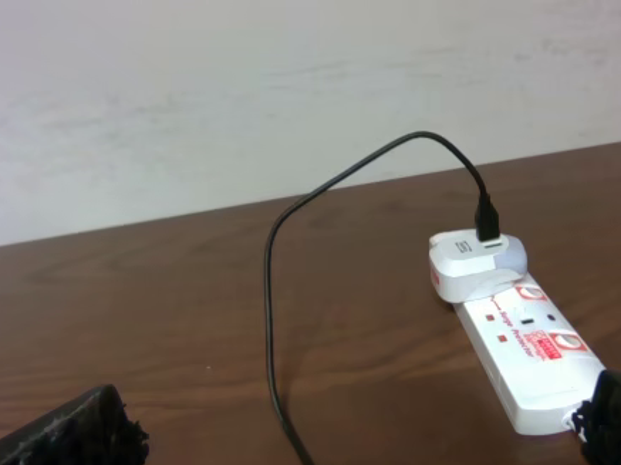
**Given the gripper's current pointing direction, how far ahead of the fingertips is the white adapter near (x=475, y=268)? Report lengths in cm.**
about 22.5 cm

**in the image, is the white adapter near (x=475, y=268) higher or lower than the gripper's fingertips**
higher

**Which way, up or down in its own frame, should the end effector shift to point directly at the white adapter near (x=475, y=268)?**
down

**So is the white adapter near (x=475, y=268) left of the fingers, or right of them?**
right

